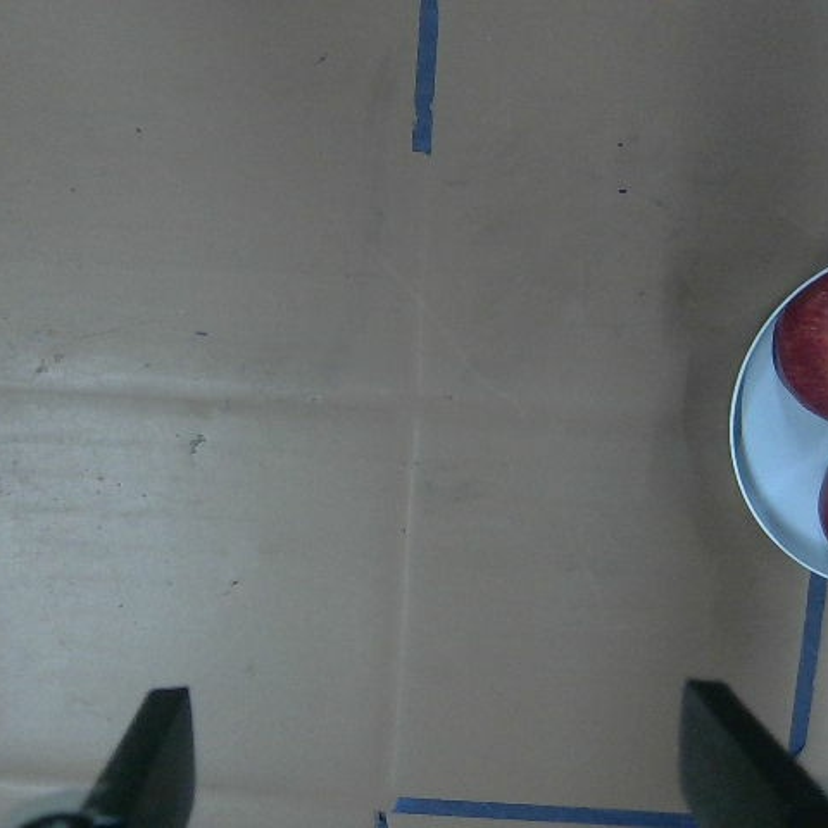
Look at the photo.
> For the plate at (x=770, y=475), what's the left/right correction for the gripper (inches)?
It comes to 7.9 inches right.
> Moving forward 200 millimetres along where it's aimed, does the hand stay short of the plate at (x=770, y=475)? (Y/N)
Y
